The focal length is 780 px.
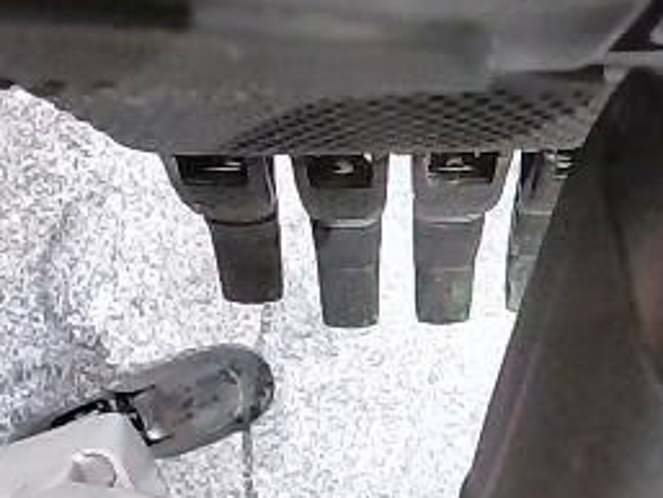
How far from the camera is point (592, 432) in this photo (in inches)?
2.30

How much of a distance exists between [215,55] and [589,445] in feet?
0.136

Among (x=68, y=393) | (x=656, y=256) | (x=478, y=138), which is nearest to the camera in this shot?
(x=656, y=256)

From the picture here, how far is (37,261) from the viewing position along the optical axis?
59.6cm

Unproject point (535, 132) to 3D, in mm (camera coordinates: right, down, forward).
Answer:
(25, -14, 98)

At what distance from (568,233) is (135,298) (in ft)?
1.858

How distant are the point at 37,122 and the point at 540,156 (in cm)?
55.1

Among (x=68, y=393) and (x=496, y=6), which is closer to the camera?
(x=496, y=6)

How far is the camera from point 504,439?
6.9cm

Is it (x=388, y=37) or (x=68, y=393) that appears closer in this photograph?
(x=388, y=37)

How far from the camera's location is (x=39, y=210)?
605 millimetres

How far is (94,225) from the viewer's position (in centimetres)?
60.9

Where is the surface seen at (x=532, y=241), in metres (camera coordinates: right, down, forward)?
(0.041, -0.001, 0.159)

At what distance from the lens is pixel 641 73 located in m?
0.063

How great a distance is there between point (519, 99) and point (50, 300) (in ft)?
1.821

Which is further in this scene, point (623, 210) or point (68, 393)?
point (68, 393)

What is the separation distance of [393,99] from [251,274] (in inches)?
3.52

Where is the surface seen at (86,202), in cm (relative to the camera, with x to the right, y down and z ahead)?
(-18.4, -3.1, 61.2)

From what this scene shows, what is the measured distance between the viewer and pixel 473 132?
0.099 m

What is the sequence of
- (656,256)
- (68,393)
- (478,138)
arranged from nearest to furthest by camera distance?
(656,256), (478,138), (68,393)

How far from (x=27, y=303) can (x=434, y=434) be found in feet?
1.072

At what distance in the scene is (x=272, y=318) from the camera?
617mm

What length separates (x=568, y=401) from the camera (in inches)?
2.38
